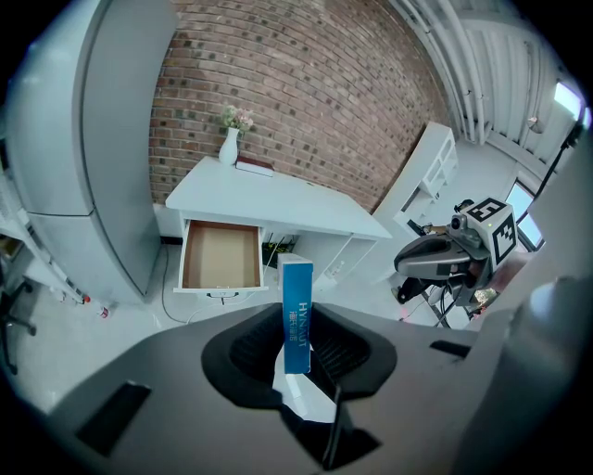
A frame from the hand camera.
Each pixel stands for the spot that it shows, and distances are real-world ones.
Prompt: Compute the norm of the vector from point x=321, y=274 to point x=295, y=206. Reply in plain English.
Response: That's roughly 68.8 cm.

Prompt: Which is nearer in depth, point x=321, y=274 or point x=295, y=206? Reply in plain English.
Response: Point x=295, y=206 is the nearer one.

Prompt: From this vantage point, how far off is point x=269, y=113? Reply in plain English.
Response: It's about 74.9 cm away.

